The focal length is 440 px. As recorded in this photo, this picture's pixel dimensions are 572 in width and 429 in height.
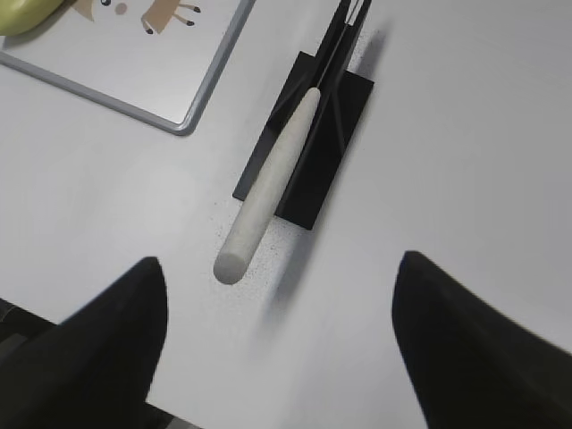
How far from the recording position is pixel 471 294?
0.096 m

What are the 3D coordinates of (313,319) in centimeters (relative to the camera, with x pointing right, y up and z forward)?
(2.2, -10.5, 37.9)

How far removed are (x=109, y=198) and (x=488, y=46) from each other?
0.388 meters

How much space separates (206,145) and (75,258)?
0.151 meters

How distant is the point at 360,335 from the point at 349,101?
0.695 feet

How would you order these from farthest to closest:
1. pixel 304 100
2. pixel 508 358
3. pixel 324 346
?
pixel 324 346 → pixel 304 100 → pixel 508 358

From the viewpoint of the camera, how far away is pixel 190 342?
37.2cm

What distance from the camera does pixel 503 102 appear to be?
42.2cm

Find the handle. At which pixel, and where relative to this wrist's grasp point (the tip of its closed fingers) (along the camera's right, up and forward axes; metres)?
[269,188], offset (-0.009, 0.031, 0.130)

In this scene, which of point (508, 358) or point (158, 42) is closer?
point (508, 358)

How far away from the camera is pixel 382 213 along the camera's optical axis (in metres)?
0.399

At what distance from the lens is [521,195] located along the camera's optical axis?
40.6 centimetres

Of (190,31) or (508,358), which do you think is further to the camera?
(190,31)

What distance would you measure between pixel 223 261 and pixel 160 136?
0.679 ft

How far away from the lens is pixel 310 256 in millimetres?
389

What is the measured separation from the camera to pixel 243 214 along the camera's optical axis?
0.247 m

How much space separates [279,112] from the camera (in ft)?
1.300

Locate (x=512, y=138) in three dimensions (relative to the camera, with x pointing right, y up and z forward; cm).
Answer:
(21.1, 5.5, 41.6)
